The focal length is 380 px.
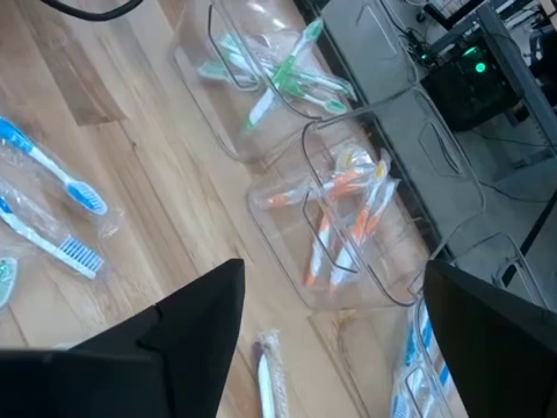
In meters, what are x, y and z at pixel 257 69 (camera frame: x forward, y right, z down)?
(0.433, -0.024, -0.160)

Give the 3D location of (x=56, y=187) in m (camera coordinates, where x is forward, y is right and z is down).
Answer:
(0.280, -0.160, -0.015)

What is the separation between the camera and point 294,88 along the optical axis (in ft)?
1.502

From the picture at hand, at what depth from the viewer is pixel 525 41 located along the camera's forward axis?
8.729 ft

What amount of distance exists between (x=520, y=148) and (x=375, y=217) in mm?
3163

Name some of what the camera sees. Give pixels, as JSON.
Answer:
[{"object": "orange bin", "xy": [334, 221]}]

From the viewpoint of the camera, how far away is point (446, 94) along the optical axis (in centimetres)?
271.9

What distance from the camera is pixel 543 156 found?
282.6cm

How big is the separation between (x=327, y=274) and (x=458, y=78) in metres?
2.766

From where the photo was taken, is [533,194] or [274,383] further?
[533,194]

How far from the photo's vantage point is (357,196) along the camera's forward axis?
1.452ft

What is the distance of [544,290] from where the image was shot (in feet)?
8.896

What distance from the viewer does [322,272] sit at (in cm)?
38.7

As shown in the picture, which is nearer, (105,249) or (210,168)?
(105,249)

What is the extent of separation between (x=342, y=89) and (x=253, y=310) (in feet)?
1.034

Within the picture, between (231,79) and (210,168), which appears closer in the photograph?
(210,168)

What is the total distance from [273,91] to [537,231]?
342.5 centimetres

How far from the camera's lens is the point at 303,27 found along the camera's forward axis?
1.775 feet
